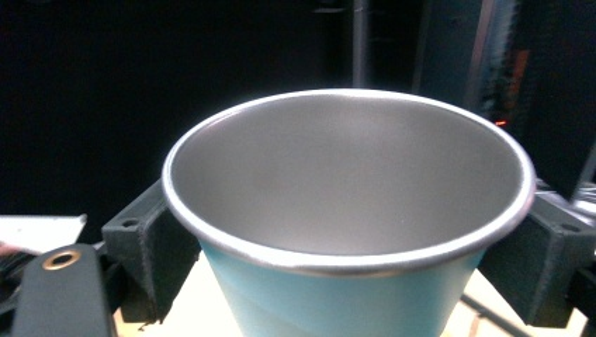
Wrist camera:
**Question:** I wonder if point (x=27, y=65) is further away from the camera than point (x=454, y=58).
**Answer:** no

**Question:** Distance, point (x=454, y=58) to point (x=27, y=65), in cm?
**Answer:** 134.8

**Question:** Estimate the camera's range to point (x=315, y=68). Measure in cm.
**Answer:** 130.1

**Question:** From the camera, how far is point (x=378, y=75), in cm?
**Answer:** 137.9

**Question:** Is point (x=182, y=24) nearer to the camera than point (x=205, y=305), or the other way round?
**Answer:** point (x=205, y=305)

